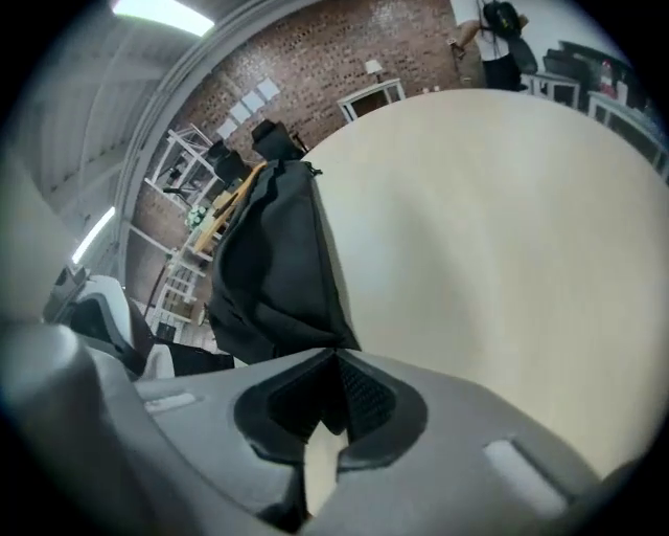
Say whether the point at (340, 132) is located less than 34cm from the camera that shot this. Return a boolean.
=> false
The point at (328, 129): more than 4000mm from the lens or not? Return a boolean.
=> false
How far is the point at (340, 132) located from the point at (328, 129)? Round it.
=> ~242cm
